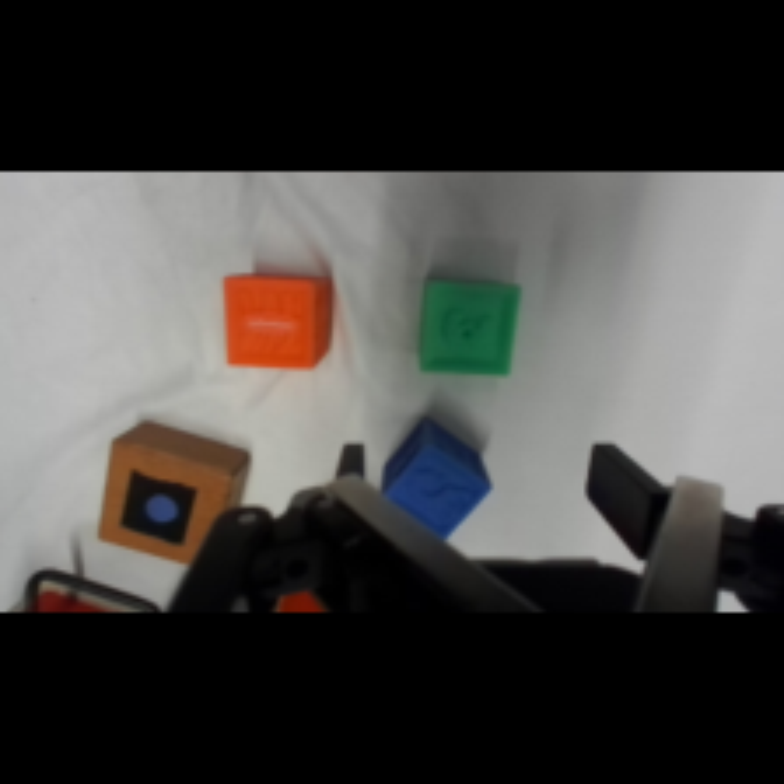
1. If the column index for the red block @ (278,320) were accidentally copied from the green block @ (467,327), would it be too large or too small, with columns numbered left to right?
too large
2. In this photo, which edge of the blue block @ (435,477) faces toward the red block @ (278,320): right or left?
left
